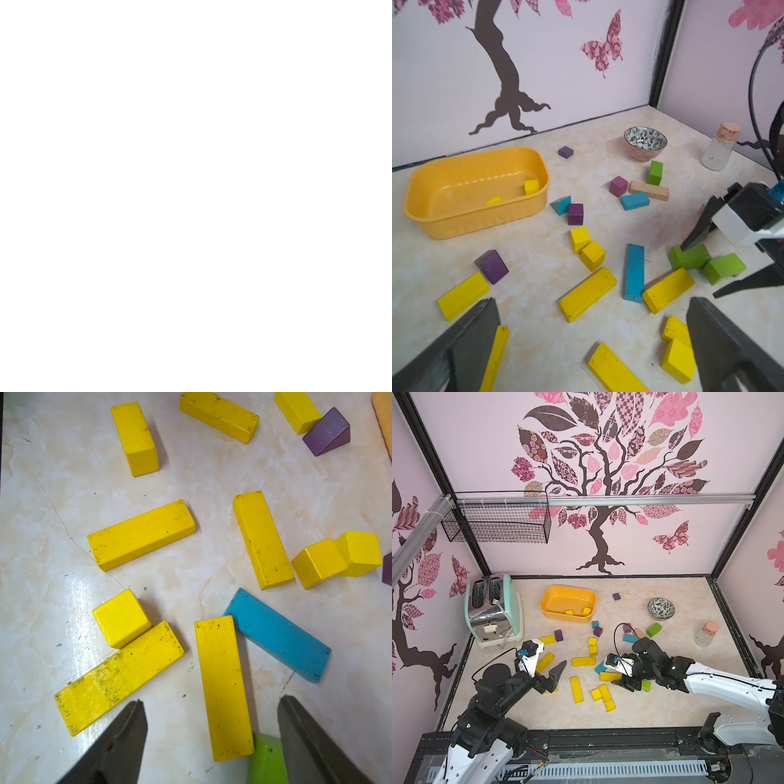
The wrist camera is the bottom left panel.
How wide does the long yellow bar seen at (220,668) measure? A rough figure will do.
1 in.
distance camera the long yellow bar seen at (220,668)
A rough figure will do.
6 in.
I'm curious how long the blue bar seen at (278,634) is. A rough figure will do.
4 in.
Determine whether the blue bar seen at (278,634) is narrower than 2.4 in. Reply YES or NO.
YES.
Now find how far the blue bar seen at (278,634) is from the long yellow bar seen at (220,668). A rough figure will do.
2 in.
